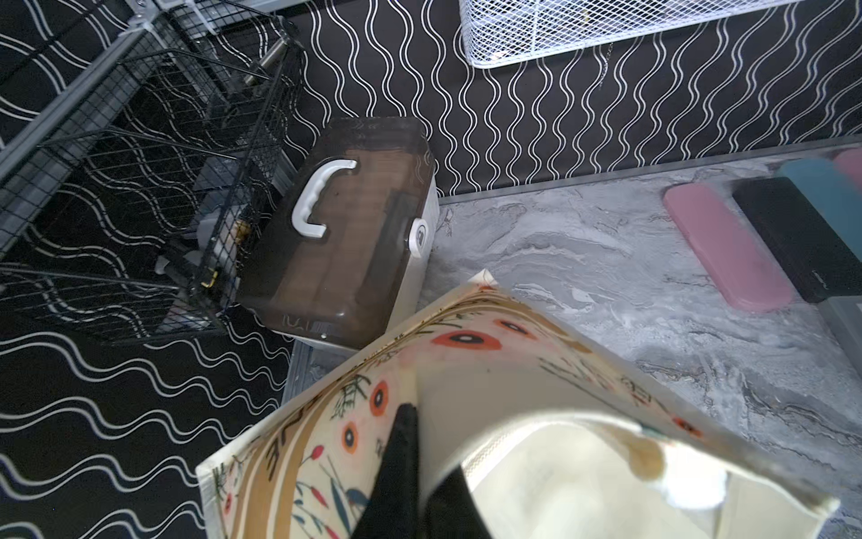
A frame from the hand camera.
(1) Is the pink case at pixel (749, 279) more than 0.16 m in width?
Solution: No.
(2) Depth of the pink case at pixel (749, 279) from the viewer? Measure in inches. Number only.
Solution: 17.7
